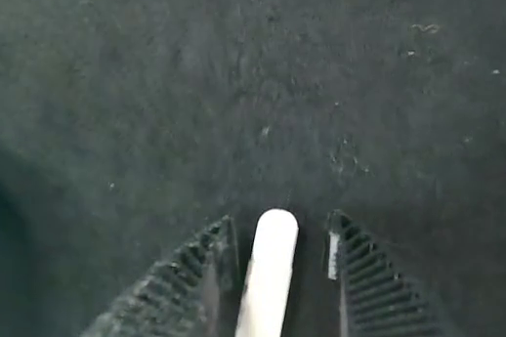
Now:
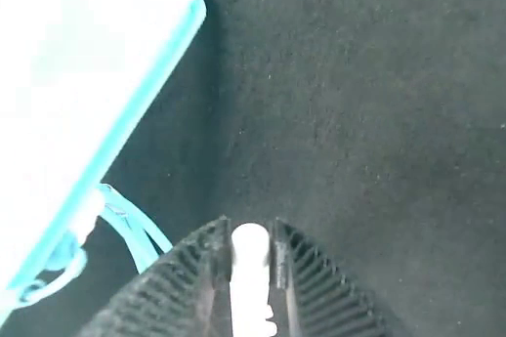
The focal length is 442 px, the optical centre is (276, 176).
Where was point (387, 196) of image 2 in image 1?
out of view
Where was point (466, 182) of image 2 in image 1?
out of view
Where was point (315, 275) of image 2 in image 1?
on the gripper
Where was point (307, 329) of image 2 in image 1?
on the gripper
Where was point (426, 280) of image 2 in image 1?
out of view
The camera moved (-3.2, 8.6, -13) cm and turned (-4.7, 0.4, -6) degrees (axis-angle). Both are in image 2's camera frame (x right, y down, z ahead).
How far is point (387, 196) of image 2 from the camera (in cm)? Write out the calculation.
Match in image 1: out of view, so can't triangulate
Depth ≈ 26.4 cm
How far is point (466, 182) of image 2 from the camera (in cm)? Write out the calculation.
Match in image 1: out of view, so can't triangulate
Depth ≈ 26.5 cm
